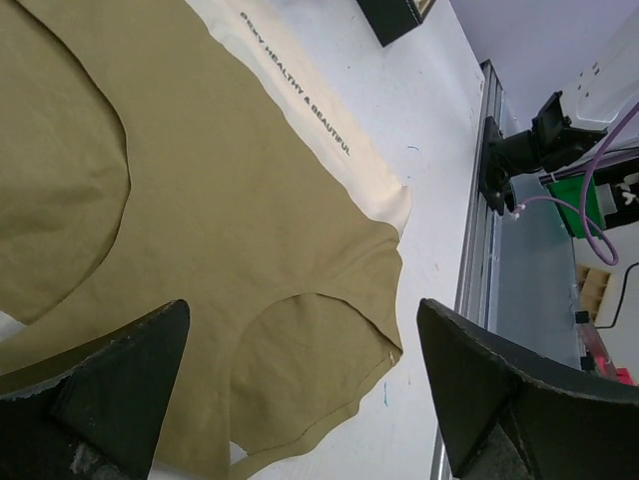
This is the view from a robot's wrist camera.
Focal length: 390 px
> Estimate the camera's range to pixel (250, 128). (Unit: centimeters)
23.9
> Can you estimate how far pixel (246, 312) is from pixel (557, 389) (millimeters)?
161
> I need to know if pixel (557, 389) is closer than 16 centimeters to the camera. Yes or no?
yes
